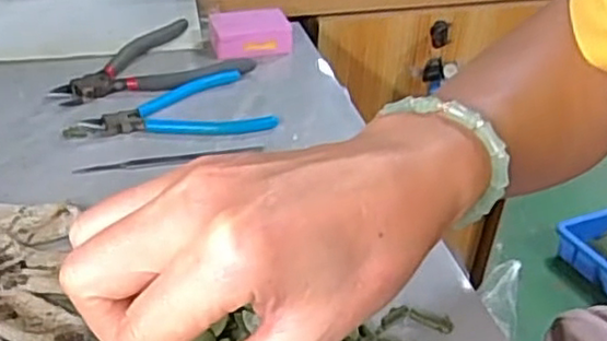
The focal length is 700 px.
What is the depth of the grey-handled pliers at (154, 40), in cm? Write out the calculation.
Edge pixels: (57, 99), (250, 61)
Real size across the line of sight: about 17.8 cm
Apparent size = sqrt((250 - 57)^2 + (99 - 61)^2) = 197 px
Depth = focal length * real size / apparent size = 700 * 17.8 / 197 = 63.2 cm
